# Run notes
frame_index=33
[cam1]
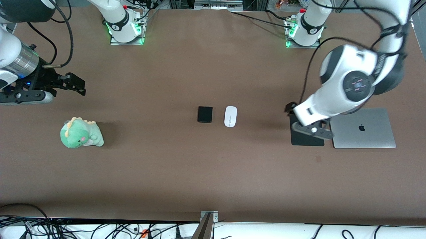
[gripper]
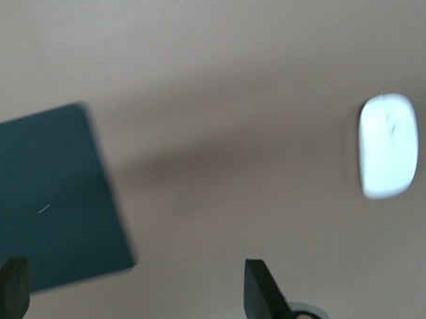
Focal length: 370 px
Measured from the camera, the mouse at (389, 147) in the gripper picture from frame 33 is 40.3 centimeters away.
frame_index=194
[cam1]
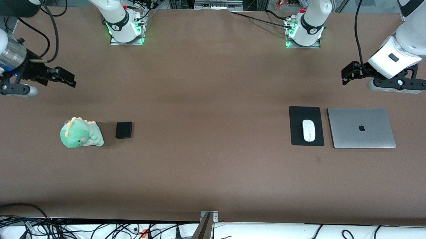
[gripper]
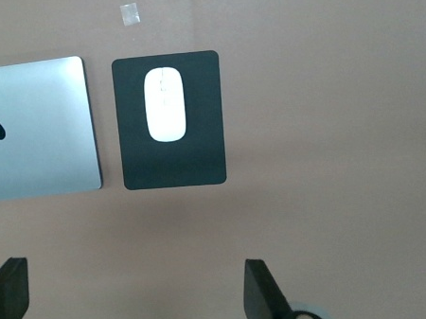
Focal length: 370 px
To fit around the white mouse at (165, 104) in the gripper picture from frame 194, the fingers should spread 6.0 centimeters.
